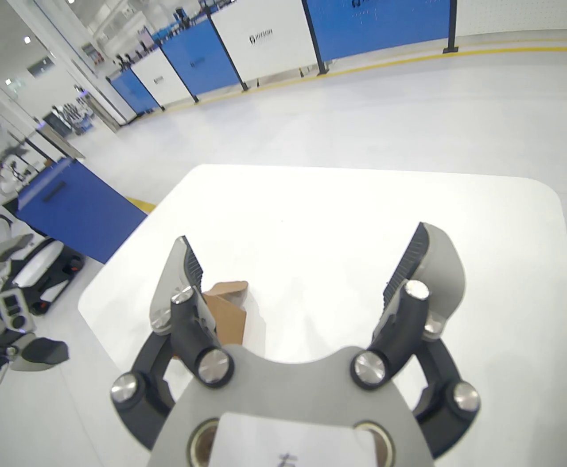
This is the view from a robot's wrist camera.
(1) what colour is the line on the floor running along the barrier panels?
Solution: it's yellow
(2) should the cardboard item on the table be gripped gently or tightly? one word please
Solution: gently
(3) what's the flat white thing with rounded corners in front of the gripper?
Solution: it's a white table top.
(4) Say how far point (154,55) is from the carton at (228,309). I need it in m. Number only.
Solution: 5.6
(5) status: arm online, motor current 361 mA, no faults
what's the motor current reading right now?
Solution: 361 mA
